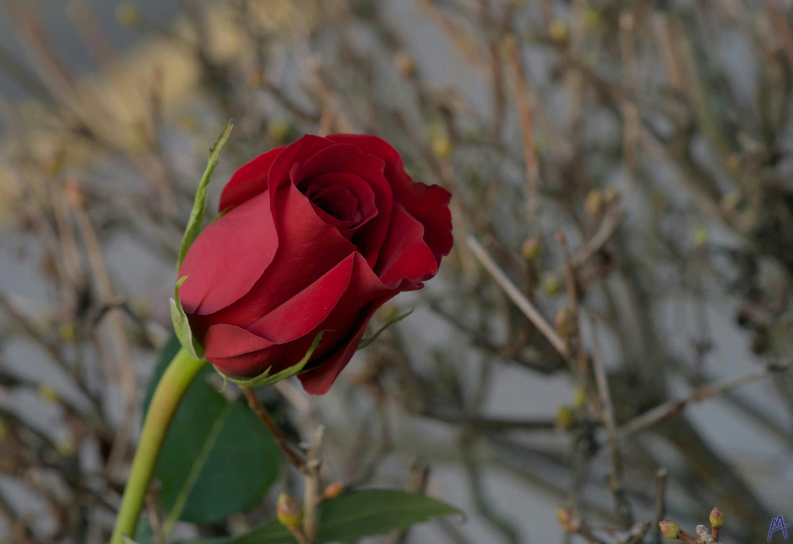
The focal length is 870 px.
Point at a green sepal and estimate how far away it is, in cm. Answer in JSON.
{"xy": [201, 196], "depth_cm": 17.9}
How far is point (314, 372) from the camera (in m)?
0.18
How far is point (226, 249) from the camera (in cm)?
17.8
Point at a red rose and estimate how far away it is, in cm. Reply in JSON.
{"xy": [310, 255], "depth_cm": 17.2}
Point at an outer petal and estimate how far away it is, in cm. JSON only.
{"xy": [333, 321], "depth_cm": 17.3}
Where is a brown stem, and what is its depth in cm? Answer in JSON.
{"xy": [274, 429], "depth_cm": 19.7}
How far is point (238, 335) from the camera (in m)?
0.17
